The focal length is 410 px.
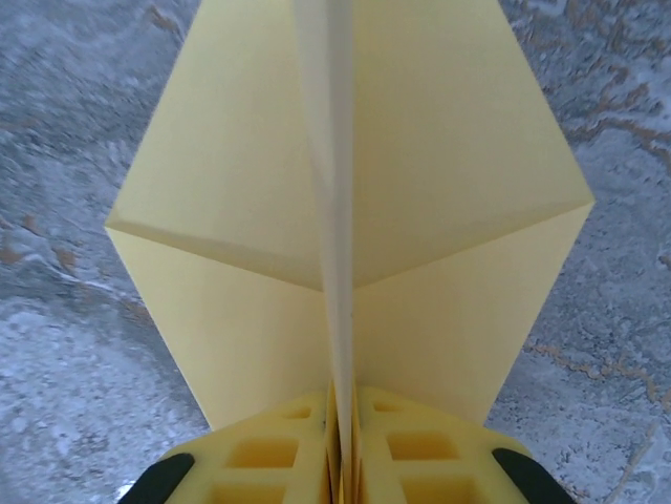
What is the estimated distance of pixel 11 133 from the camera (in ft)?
0.331

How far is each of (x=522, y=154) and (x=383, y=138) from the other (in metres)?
0.033

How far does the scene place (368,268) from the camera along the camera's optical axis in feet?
0.320

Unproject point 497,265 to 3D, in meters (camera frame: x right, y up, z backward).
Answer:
(0.038, -0.003, -0.096)

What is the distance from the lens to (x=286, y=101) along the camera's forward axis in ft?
0.314

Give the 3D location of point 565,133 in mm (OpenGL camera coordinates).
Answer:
(53, 27, -94)

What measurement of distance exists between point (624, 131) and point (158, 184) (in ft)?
0.357

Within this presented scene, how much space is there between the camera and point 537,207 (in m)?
0.095

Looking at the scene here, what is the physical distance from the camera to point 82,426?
0.106 meters

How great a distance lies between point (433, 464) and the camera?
0.197 ft

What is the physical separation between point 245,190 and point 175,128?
0.072 ft

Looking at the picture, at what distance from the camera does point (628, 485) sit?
0.327ft

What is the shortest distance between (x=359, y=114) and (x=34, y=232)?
86mm

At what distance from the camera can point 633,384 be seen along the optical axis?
9.8cm

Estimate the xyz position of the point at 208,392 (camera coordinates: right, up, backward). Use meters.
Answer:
(-0.033, -0.036, -0.105)

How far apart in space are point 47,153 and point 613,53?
136 millimetres

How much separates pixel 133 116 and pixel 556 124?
9.9cm

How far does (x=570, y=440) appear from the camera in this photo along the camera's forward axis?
99 millimetres
